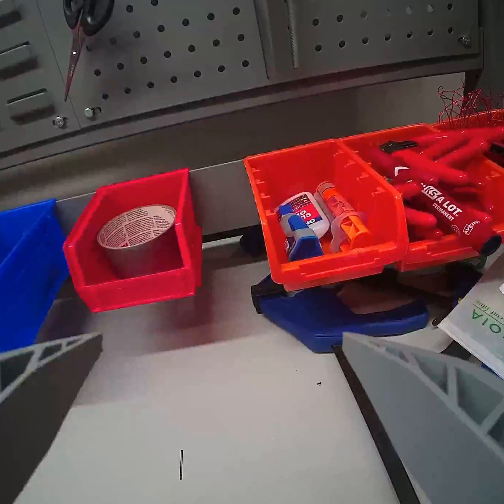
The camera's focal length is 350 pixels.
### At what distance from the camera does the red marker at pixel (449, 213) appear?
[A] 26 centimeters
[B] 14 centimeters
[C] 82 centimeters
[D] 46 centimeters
A

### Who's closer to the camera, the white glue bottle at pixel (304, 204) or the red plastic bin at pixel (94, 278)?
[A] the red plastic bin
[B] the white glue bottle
A

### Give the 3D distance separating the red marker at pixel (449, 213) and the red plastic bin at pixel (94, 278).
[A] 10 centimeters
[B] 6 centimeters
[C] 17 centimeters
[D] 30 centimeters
D

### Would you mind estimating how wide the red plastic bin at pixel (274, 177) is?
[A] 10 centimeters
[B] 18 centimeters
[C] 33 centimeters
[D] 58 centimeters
A

